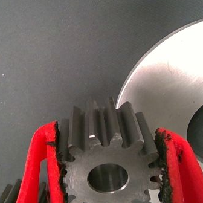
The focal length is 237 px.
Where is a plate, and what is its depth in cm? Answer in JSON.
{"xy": [170, 79], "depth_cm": 13.5}
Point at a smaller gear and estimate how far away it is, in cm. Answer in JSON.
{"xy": [108, 173], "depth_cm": 8.9}
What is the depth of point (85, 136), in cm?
8.1
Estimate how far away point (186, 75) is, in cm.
13.3
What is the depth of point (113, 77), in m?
0.149
